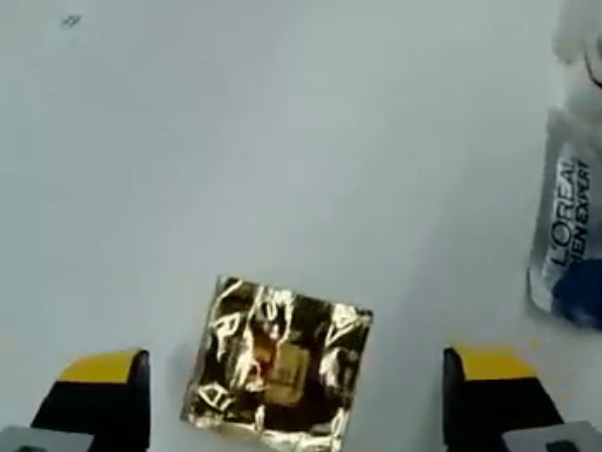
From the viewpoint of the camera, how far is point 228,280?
0.477ft

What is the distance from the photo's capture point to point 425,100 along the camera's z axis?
0.564 ft

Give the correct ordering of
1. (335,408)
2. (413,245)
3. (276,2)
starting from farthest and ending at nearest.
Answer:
(276,2) > (413,245) > (335,408)

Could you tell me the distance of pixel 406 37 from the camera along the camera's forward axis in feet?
0.619

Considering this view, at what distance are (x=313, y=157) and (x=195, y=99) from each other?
71 millimetres

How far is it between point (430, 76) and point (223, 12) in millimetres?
135

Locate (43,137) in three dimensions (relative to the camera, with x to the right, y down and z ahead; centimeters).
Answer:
(-15.4, -5.1, 17.5)

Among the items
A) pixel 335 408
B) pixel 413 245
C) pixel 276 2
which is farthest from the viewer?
pixel 276 2

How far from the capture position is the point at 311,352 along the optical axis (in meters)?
0.135

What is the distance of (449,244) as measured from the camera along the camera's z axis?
0.147 metres

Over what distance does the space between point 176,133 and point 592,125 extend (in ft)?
0.796

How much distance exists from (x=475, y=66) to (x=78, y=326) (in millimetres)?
248

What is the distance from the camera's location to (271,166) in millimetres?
162

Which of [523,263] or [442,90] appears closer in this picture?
[523,263]

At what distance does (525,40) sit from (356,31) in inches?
4.78

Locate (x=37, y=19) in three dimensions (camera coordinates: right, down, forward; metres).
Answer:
(-0.235, -0.179, 0.222)

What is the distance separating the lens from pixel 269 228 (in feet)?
0.499

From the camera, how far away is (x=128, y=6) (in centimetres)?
21.3

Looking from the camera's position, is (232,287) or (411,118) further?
(411,118)

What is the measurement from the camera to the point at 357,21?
19.4 cm

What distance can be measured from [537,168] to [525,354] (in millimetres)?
92

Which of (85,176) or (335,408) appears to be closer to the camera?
(335,408)

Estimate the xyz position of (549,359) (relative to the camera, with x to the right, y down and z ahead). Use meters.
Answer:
(0.111, 0.062, 0.127)
